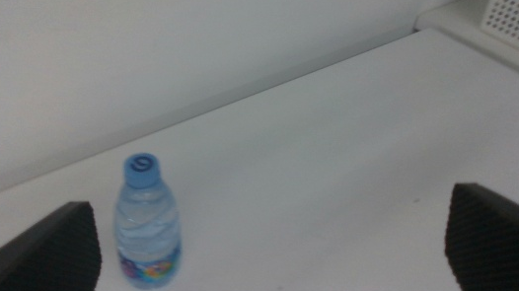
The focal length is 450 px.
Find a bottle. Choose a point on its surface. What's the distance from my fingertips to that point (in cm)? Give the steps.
Where the fingertips would meet: at (269, 232), depth ≈ 11.9 cm
Bottle: at (147, 226), depth ≈ 42.5 cm
Forward = object depth - fingertip depth = 42.5 - 11.9 = 30.6 cm
Right of the fingertips ≈ -10.5 cm
Down from the fingertips ≈ 7.4 cm
Total distance = √(forward² + right² + down²) = √(30.6² + (-10.5)² + 7.4²) = 33.2 cm
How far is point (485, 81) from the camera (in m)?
0.825
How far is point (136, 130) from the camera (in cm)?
73.1
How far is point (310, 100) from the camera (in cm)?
75.3
